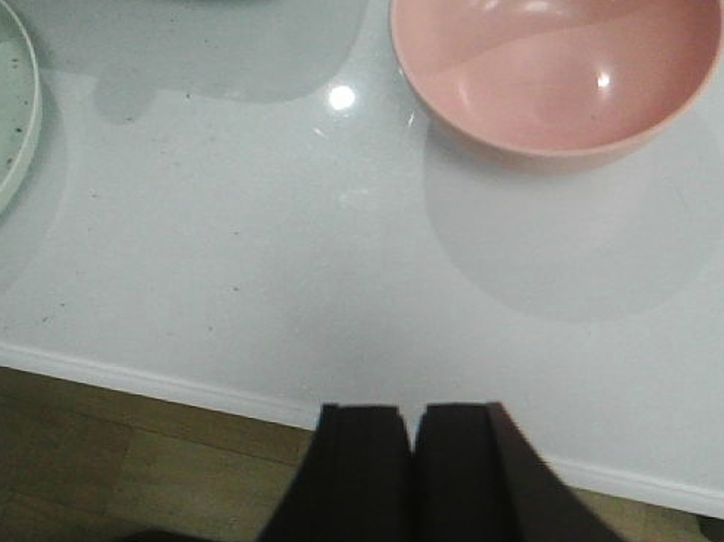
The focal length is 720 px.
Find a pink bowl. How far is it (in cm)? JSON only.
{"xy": [552, 44], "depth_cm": 34.5}
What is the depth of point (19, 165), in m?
0.327
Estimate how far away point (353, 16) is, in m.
0.372
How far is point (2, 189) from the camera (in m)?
0.321
